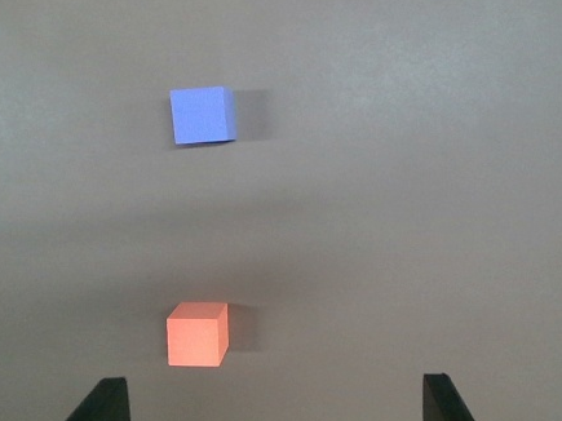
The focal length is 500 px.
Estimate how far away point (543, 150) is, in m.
0.603
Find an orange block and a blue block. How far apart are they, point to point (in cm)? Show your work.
Orange block: at (198, 323), depth ≈ 59.4 cm
Blue block: at (200, 110), depth ≈ 55.1 cm
Gap across the image ≈ 24.6 cm
Depth gap = 59.4 - 55.1 = 4.3 cm
Total distance = √(gap across the image² + depth gap²) = √(24.6² + 4.3²) = 25.0 cm
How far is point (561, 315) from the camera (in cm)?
63.6
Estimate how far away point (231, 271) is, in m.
0.644
